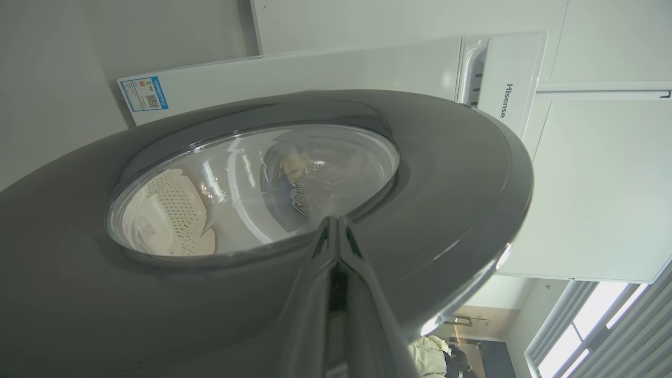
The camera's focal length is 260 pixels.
Estimate the distance from the camera to the spot at (457,53). Report lengths in inches.
Answer: 14.3
Which of these is closer to the viewer: the spot at (72,73) or the spot at (564,182)?
Answer: spot at (72,73)
Can you tell me whether the spot at (67,53) or the spot at (605,150) is closer to the camera?
Answer: spot at (67,53)
what is distance of the spot at (483,65) to the camera
Report lengths in inches.
Answer: 14.4
